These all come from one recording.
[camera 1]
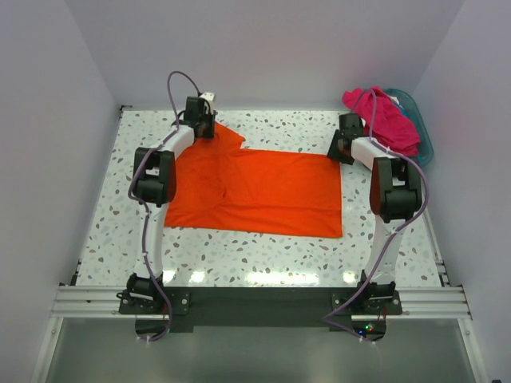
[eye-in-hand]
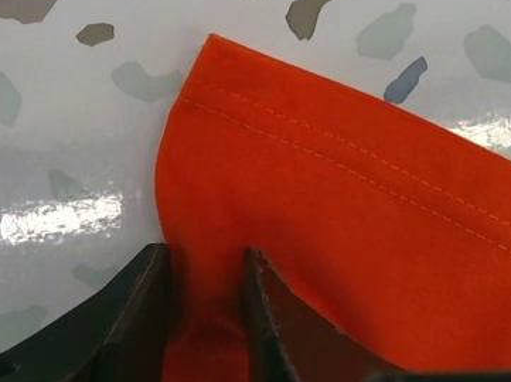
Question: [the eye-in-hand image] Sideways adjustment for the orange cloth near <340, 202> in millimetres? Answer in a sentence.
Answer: Seen from the wrist camera, the orange cloth near <340, 202> is offset from the fingertips by 37 mm right.

